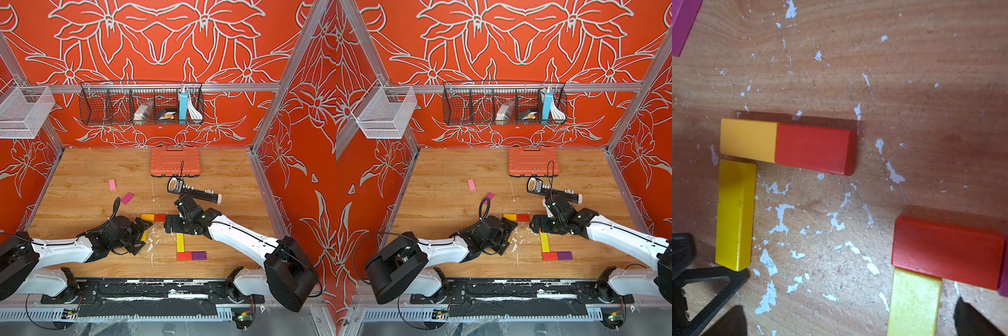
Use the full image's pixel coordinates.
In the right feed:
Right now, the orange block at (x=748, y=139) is 150 millimeters from the gripper tips.
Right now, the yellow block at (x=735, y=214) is 146 millimeters from the gripper tips.
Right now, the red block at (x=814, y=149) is 104 millimeters from the gripper tips.
